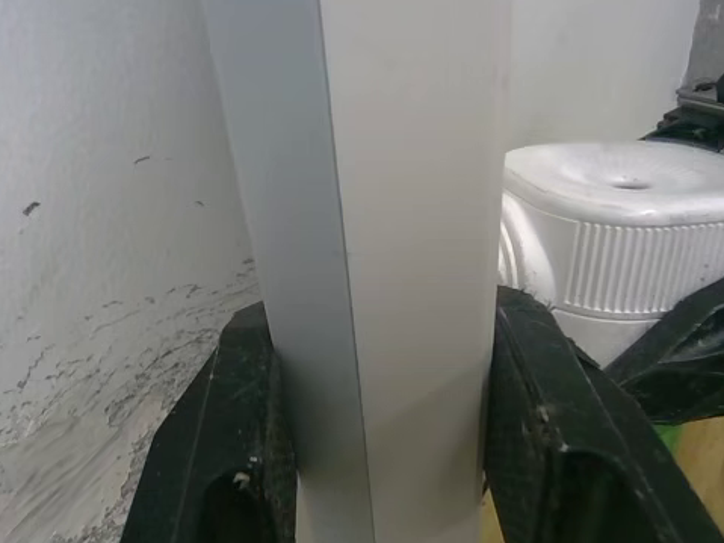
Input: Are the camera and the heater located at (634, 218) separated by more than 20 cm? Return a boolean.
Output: false
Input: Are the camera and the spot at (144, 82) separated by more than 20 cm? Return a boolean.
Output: false
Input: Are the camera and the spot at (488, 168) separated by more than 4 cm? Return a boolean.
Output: true
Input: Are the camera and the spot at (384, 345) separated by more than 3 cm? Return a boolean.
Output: true
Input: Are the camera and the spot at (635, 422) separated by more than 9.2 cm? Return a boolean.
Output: false
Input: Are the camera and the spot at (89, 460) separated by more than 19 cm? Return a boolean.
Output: false
